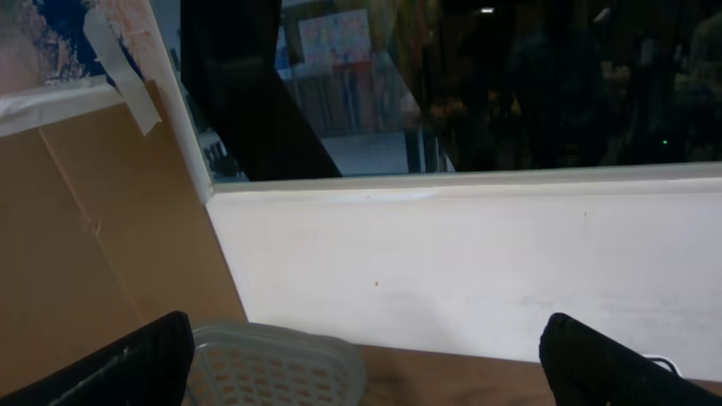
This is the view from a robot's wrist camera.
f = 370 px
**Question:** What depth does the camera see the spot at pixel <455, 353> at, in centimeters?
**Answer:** It's roughly 75.7 cm from the lens.

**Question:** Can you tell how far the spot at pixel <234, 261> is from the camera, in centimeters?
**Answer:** Roughly 82.3 cm.

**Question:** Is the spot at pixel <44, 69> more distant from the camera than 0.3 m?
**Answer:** yes

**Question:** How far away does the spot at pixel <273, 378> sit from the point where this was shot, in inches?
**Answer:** I'd estimate 19.9 in.

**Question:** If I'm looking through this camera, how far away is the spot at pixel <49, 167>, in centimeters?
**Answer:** Somewhere near 48.7 cm.

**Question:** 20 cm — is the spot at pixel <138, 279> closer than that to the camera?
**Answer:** no

